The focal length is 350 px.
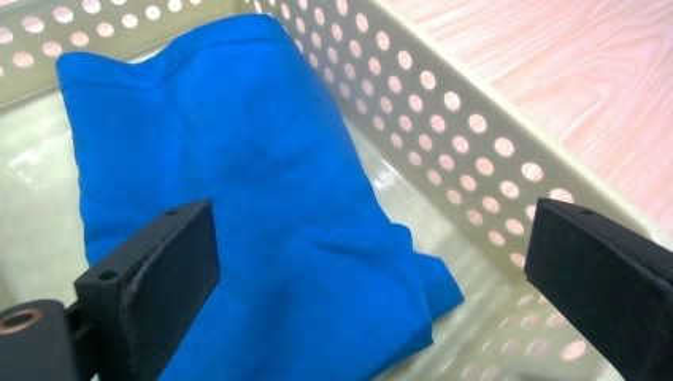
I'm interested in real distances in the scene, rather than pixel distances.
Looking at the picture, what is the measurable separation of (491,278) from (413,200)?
60 mm

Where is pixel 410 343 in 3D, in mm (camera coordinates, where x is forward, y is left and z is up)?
(147, -31, -65)

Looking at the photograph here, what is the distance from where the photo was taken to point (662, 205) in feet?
0.76

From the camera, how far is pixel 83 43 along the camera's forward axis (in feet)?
0.67

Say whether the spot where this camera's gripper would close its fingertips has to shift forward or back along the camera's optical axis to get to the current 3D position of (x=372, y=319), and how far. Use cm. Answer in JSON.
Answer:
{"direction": "forward", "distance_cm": 3.7}

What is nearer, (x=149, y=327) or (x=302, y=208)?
(x=149, y=327)

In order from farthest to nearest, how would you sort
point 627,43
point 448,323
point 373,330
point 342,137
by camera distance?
point 627,43 → point 342,137 → point 448,323 → point 373,330

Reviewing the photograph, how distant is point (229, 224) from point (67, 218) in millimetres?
91

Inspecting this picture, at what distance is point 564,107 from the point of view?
0.853ft

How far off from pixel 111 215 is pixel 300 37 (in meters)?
0.15

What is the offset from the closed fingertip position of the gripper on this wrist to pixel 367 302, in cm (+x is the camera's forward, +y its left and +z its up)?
(4.1, -0.4, -4.3)

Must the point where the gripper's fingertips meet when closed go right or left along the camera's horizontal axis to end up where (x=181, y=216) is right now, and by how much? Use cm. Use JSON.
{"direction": "left", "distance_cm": 4.6}

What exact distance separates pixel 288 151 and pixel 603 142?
0.23 meters

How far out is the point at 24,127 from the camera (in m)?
0.19

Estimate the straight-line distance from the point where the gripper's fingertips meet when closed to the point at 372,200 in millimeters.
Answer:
76

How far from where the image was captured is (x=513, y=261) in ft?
0.58

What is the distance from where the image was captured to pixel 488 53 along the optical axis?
0.906 ft

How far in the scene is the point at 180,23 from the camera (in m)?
0.23

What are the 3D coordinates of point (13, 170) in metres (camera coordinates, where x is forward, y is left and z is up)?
(0.183, 0.173, 0.011)

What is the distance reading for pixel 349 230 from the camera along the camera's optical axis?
6.85 inches

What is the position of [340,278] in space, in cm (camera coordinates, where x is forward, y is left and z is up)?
(16.2, -0.2, -4.1)

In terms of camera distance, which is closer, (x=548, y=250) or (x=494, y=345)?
(x=548, y=250)

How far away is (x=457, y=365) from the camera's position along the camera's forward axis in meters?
0.16

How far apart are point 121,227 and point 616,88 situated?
1.197 ft

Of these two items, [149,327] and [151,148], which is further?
[151,148]

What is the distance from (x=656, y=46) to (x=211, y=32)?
379 mm

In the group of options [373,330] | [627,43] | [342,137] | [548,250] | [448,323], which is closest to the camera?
[548,250]
